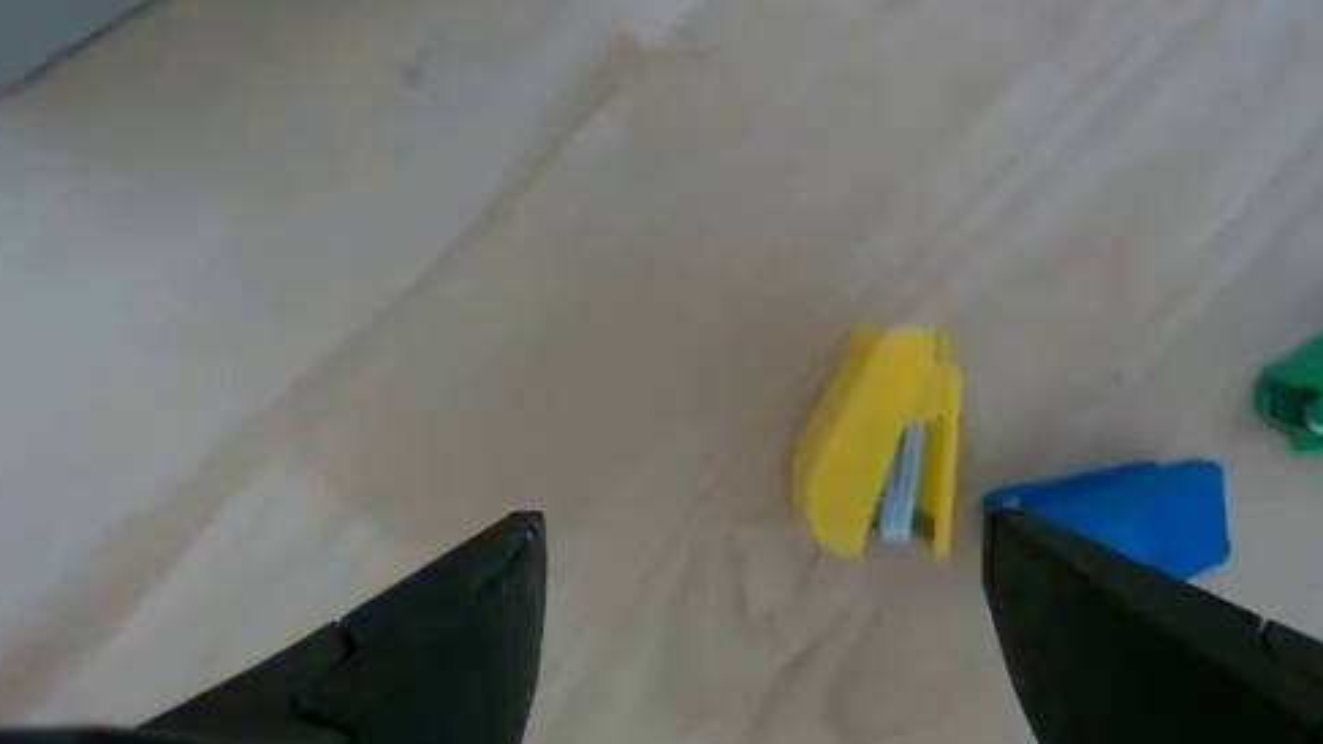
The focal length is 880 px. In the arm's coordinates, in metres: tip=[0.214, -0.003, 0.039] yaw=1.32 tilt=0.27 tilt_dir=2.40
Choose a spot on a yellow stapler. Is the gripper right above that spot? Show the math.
Yellow stapler: pixel (878, 446)
Going straight down, the gripper lands at: (707, 464)
Gap right in the picture ≈ 0.025 m
Gap up in the picture ≈ 0.006 m
Picture right, in the arm's axes = (cos(yaw), sin(yaw)) = (cos(1.32), sin(1.32)) = (0.248, 0.969)
Picture up, in the arm's axes = (-sin(yaw), cos(yaw)) = (-0.969, 0.248)
Move = gap right * picture right + gap up * picture up = 0.025 * (0.248, 0.969) + 0.006 * (-0.969, 0.248) = (0.000, 0.026) m
Goal = tip + move = (0.214, -0.003) + (0.000, 0.026) = (0.214, 0.023) m
Distance to move = sqrt(0.000^2 + 0.026^2) = 0.026 m
Lined up (within 0.02 m)? 0.026 >= 0.02, so no
